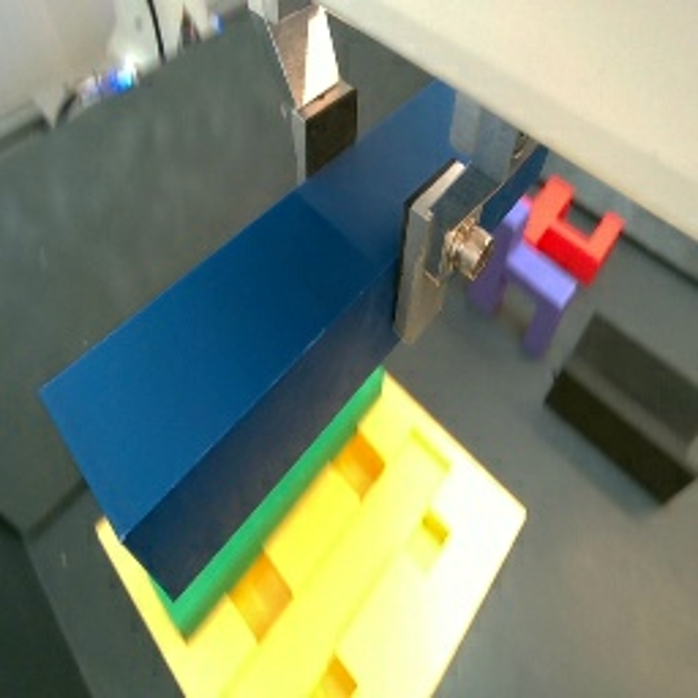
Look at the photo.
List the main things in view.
gripper, blue block, green piece, yellow board, purple piece, red piece, black block

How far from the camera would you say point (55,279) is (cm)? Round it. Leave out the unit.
36

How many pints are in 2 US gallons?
There are 16 pints in 2 US gallons.

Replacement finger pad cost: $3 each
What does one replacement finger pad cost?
$3

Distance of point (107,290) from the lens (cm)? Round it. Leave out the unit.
39

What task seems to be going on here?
assembling block parts on a board

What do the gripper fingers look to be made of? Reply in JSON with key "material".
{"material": "metal"}

